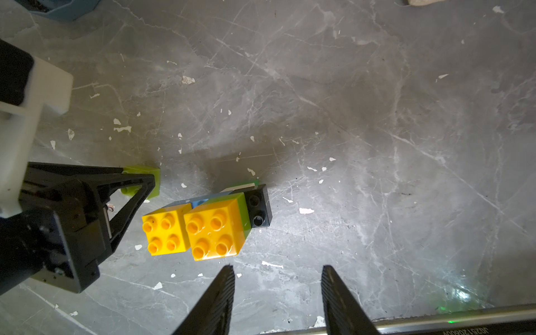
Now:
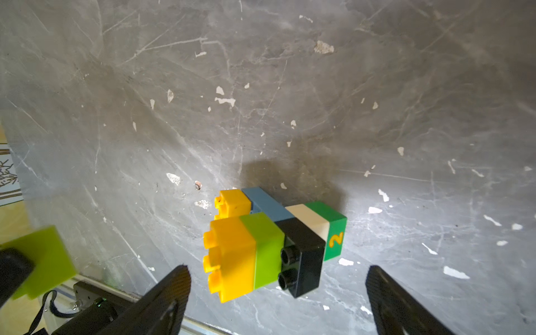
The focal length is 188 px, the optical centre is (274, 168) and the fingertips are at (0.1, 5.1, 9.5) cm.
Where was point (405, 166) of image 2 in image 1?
[258, 148]
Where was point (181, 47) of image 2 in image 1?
[76, 92]
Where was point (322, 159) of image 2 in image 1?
[206, 157]
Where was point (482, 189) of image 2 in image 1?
[301, 151]
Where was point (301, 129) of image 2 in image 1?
[186, 138]
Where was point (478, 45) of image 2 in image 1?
[272, 69]
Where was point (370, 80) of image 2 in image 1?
[222, 97]
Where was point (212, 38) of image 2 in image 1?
[102, 82]
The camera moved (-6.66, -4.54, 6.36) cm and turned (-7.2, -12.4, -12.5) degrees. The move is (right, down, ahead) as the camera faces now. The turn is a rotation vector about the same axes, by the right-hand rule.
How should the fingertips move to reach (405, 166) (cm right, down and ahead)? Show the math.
In image 1: (258, 148)
Lens distortion: small
With the camera's turn undone = (258, 148) rotated by (7.2, 12.4, 12.5) degrees = (306, 125)
Parallax in x = 306 - 405 = -99 px
Pixels from centre = 306 - 274 = 32 px
Depth = (focal length * move right - pixels from centre * move ahead) / parallax = (188 * (-6.66) - 32 * 6.36) / (-99) = (-1252.08 - 203.52) / (-99) = -1455.6 / (-99) = 14.7 cm
Right of the camera = (x - centre x) * depth / focal length = (405 - 274) * 14.7 / 188 = 10.2 cm
Down from the camera = (y - centre y) * depth / focal length = (166 - 168) * 14.7 / 188 = -0.2 cm
From the fingertips = (right, down, depth) - fingertips = (10.2, -0.2, 14.7) - (0.1, 5.1, 9.5) = (10.1, -5.3, 5.2) cm
Between the fingers? no
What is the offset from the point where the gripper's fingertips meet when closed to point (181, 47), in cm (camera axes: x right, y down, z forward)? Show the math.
In image 1: (76, 92)
Lens distortion: small, but non-square pixels can throw off triangulation
Estimated depth ≈ 19.5 cm
Right of the camera ≈ -9.7 cm
Down from the camera ≈ -11.7 cm
From the fingertips = (right, down, depth) - fingertips = (-9.7, -11.7, 19.5) - (0.1, 5.1, 9.5) = (-9.8, -16.8, 10.0) cm
Between the fingers? no
